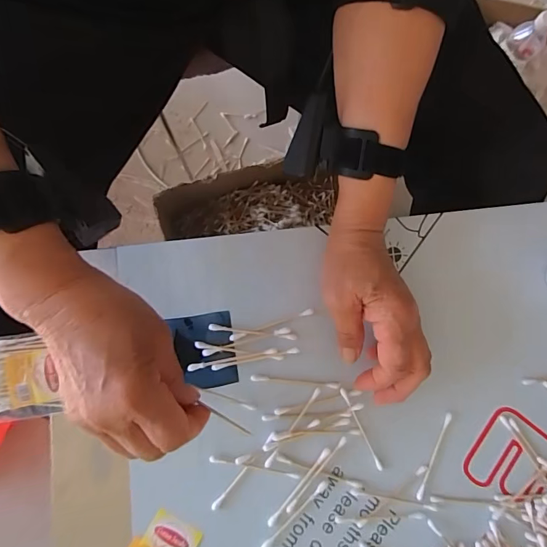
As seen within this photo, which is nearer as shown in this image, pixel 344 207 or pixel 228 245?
pixel 344 207

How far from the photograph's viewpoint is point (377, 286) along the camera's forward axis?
0.288 meters

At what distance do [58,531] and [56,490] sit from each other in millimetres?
29

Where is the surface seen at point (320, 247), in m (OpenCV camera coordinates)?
(0.046, -0.026, 0.376)

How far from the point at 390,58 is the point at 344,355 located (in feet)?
0.714

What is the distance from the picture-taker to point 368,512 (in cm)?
34.0

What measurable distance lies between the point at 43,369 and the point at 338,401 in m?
0.231

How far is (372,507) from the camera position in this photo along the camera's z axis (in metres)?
0.340

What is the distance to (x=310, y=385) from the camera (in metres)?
0.346

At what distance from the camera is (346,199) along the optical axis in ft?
1.008

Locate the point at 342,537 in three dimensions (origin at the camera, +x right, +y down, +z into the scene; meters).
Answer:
(0.058, 0.208, 0.338)

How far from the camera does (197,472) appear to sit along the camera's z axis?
1.118 ft

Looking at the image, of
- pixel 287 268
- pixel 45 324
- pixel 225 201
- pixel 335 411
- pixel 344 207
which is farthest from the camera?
pixel 225 201

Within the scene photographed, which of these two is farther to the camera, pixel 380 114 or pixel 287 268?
pixel 287 268

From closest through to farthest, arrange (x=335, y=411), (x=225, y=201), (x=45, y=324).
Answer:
(x=45, y=324), (x=335, y=411), (x=225, y=201)

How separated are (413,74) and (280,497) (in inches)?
13.06

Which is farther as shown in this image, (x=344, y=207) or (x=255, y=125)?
(x=255, y=125)

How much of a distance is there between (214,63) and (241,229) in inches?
14.10

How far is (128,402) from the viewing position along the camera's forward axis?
237 millimetres

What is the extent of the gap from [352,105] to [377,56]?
3.6 cm

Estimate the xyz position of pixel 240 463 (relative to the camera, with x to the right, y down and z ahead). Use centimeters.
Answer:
(-2.3, 14.8, 33.9)

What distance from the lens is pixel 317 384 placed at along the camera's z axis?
345 mm

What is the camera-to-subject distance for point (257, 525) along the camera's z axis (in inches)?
13.26
